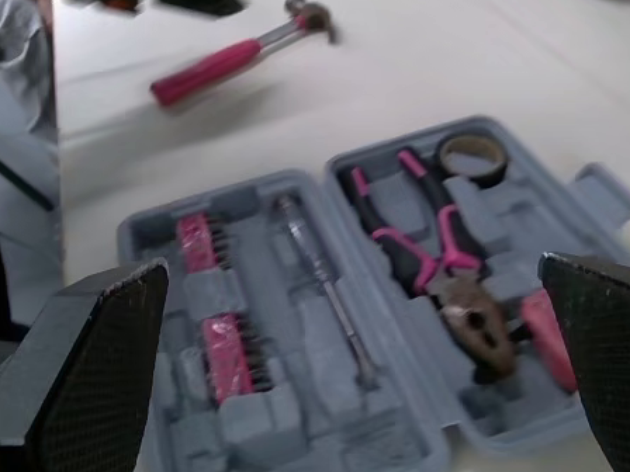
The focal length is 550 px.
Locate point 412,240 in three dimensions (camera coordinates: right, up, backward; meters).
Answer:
(0.053, -0.003, -0.303)

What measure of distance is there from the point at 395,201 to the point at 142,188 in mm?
171

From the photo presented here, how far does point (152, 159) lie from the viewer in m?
0.39

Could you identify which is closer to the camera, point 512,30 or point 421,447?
point 421,447

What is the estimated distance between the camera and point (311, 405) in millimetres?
245

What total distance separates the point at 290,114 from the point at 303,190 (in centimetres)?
10.7

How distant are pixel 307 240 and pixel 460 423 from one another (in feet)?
0.41

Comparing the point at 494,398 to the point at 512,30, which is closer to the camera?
the point at 494,398

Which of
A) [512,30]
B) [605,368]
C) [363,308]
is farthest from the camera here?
[512,30]

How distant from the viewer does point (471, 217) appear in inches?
12.04

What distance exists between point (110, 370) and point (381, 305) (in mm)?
206

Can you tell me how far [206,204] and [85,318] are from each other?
26.0 cm

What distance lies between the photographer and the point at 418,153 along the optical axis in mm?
342

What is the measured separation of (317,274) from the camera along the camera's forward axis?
0.951 feet

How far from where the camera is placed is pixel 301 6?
0.50 metres

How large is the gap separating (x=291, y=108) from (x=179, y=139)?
3.43 inches

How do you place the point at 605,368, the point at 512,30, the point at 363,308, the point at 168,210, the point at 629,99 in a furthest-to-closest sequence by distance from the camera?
1. the point at 512,30
2. the point at 629,99
3. the point at 168,210
4. the point at 363,308
5. the point at 605,368

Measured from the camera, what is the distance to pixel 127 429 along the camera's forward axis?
0.08 metres

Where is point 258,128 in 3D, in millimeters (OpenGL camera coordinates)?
(-42, 79, -403)

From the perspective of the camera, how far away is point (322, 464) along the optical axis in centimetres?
23.1

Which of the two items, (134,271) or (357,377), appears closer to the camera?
(134,271)

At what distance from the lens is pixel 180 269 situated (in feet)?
1.01

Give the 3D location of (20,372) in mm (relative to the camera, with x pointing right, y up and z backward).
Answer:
(-33, -15, -61)
